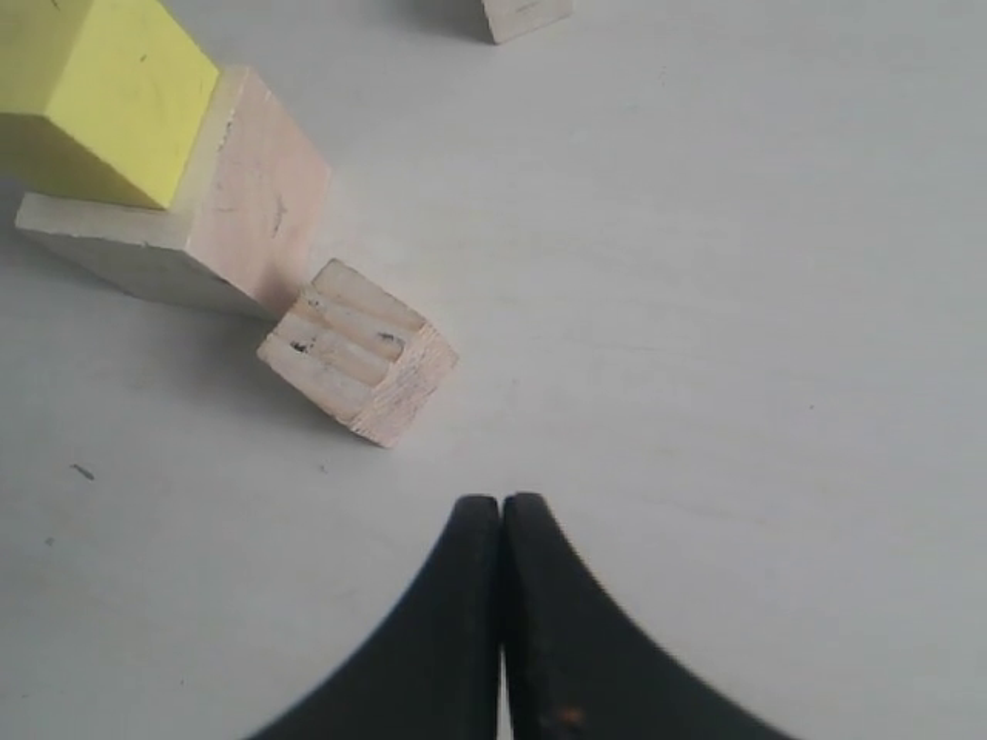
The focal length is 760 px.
Picture a shutter sliding down over the image from the top. Which gets covered first: the big pale block at (227,250) or the yellow cube at (108,85)? Answer: The yellow cube
In a coordinate system for this image where y increases upward, would the big pale block at (227,250) get a higher y value than the yellow cube at (108,85)? Answer: No
To list the smallest pale cube at (364,355) ahead of the yellow cube at (108,85) when naming things across the image from one edge to the other, which edge, left or right, do you begin at? Answer: Right
Does hugging the left side of the frame give less or more clearance from the yellow cube at (108,85) than hugging the right side? Answer: Less
